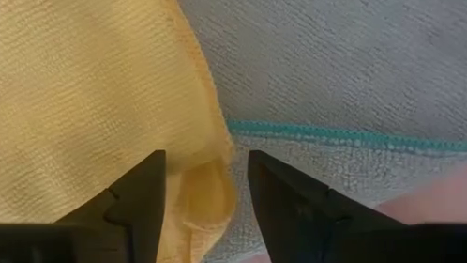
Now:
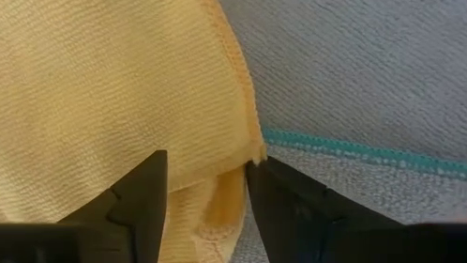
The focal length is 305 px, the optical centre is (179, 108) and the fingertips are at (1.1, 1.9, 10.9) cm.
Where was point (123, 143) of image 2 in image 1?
[83, 145]
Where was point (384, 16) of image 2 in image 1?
[332, 1]
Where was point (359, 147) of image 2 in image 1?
[318, 130]
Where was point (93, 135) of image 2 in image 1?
[50, 140]
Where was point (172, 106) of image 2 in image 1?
[132, 105]
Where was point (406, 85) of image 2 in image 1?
[357, 67]
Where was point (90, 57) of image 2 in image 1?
[40, 59]
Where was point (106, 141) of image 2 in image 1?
[65, 145]
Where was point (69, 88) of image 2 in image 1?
[21, 93]
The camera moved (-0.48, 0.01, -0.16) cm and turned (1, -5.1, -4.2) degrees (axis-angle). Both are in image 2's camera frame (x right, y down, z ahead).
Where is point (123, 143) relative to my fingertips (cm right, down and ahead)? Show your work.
Match in image 1: (83, 145)
Lens distortion: small
Without the rotation = (83, 145) rotated by (-1, 5.1, 4.2) degrees = (109, 143)
Parallax in x = 109 - 123 = -14 px
Pixels from centre = 109 - 179 = -70 px
Depth = (focal length * move right - pixels from centre * move ahead) / parallax = (305 * (-0.48) - (-70) * (-0.16)) / (-14) = (-146.4 - 11.2) / (-14) = -157.6 / (-14) = 11.3 cm
Right of the camera = (x - centre x) * depth / focal length = (123 - 179) * 11.3 / 305 = -2.1 cm
Down from the camera = (y - centre y) * depth / focal length = (143 - 108) * 11.3 / 305 = 1.3 cm
Offset = (right, down, depth) - fingertips = (-2.1, 1.3, 11.3) - (1.1, 1.9, 10.9) = (-3.2, -0.6, 0.4) cm
Between the fingers? maybe
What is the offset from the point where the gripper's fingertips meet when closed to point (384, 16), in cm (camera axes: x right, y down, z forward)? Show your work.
Match in image 1: (332, 1)
Lens distortion: small
Without the rotation = (332, 1) rotated by (-1, 5.1, 4.2) degrees = (374, 15)
Parallax in x = 374 - 384 = -10 px
Pixels from centre = 374 - 179 = 195 px
Depth = (focal length * move right - pixels from centre * move ahead) / parallax = (305 * (-0.48) - 195 * (-0.16)) / (-10) = (-146.4 - (-31.2)) / (-10) = -115.2 / (-10) = 11.5 cm
Right of the camera ~ 7.9 cm
Down from the camera ~ -3.5 cm
Offset = (right, down, depth) - fingertips = (7.9, -3.5, 11.5) - (1.1, 1.9, 10.9) = (6.8, -5.4, 0.6) cm
Between the fingers? no
